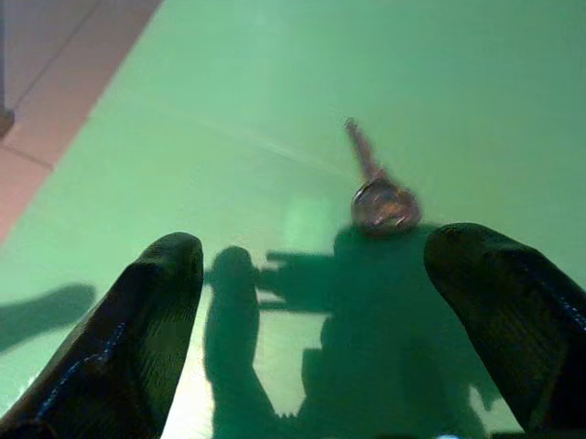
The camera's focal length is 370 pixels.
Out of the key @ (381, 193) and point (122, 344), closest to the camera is point (122, 344).
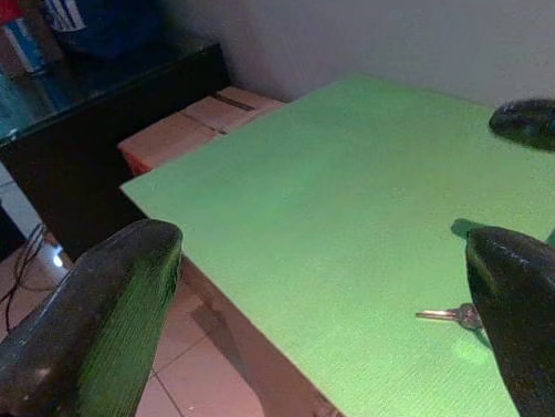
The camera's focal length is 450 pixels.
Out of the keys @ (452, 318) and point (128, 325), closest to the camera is point (128, 325).
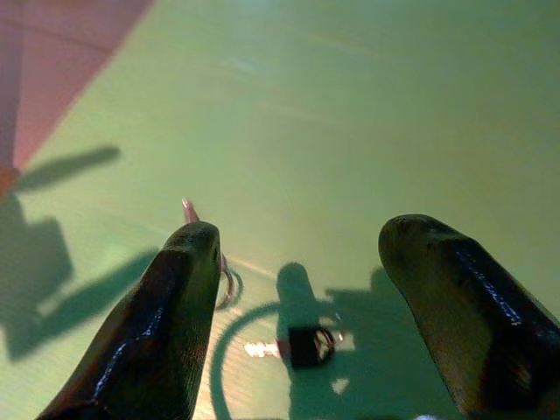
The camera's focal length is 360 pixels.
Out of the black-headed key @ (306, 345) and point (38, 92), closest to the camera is the black-headed key @ (306, 345).
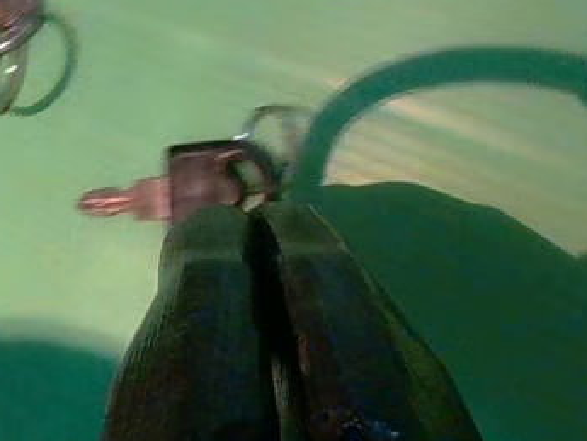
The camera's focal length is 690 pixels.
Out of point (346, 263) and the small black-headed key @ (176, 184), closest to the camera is point (346, 263).
